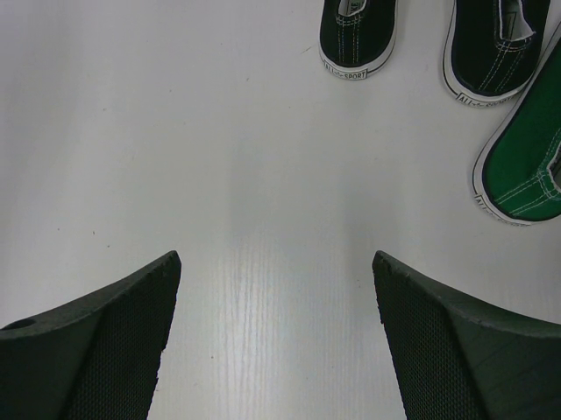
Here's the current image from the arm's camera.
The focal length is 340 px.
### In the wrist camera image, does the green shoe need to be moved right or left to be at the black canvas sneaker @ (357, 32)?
left

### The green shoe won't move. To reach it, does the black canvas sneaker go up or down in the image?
down

